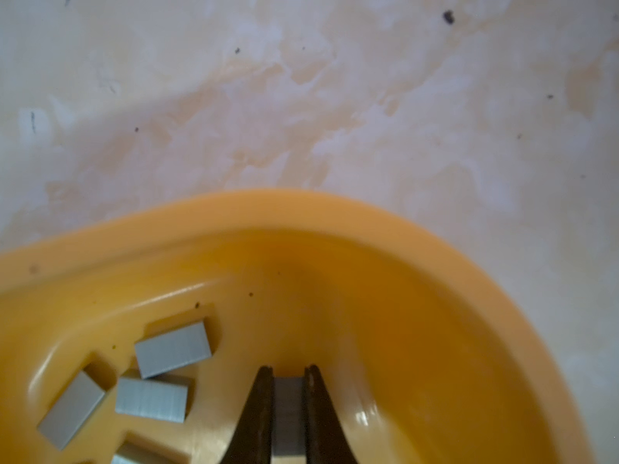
Tell me the distance from the camera to the spot at pixel x=195, y=314.
The camera is 98 mm from the spot at pixel x=195, y=314.
What's the camera's distance to the spot at pixel x=263, y=384?
The depth is 81 mm.
depth of the spot at pixel x=289, y=173
Approximately 105 mm.
distance camera the spot at pixel x=568, y=311
I'd say 116 mm.
Checking: how far is the spot at pixel x=407, y=413 from my camera right now?
104 mm, roughly.
